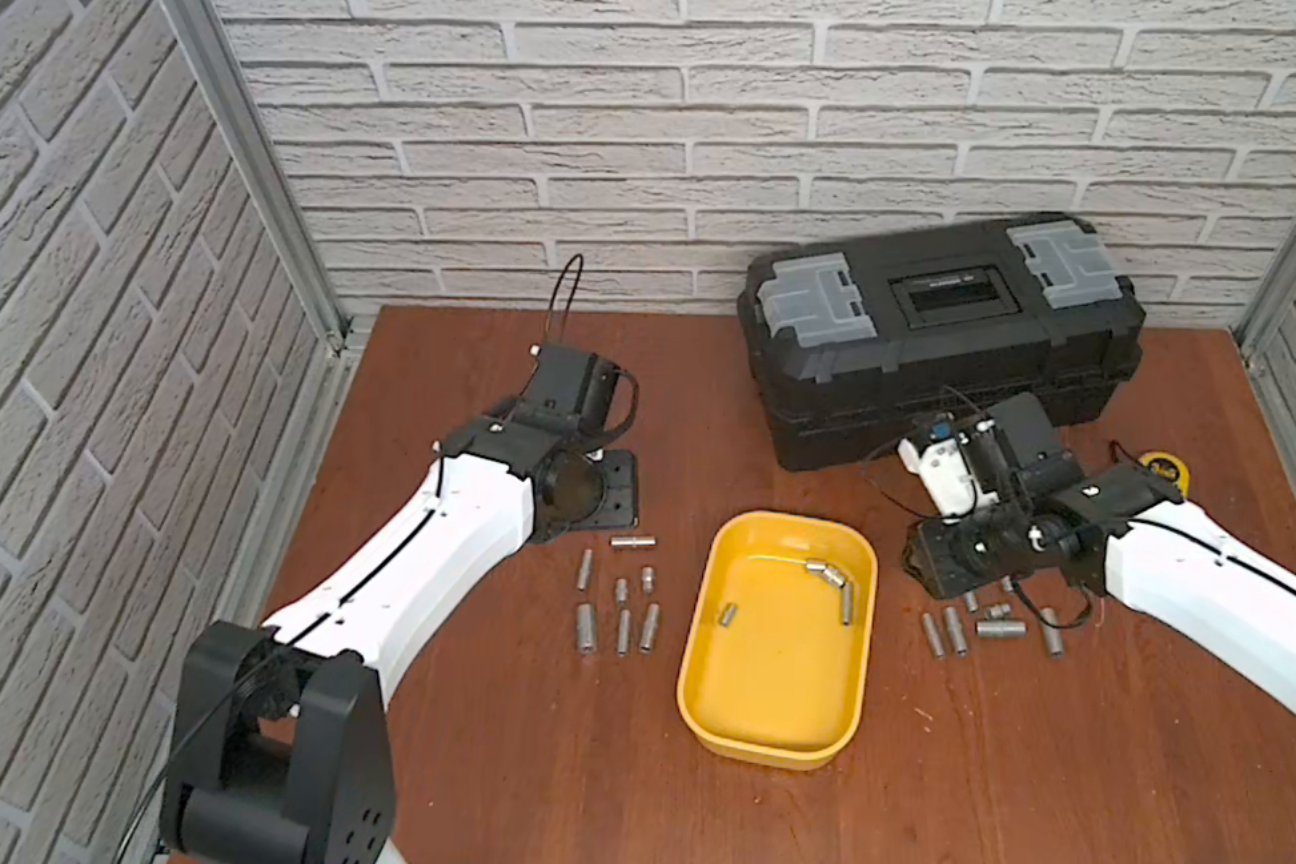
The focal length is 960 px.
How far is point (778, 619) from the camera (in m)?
0.97
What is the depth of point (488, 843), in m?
0.84
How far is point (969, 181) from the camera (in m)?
1.11
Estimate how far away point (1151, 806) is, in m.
0.87
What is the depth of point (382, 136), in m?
1.06
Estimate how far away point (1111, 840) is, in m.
0.85
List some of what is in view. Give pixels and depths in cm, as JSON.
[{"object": "black plastic toolbox", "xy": [855, 348], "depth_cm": 97.4}]
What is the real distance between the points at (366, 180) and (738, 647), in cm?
67.7
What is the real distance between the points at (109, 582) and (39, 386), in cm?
18.8
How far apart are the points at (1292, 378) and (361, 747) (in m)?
1.15
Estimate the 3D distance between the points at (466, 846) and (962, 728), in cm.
45.9
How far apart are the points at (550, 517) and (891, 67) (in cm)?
62.8
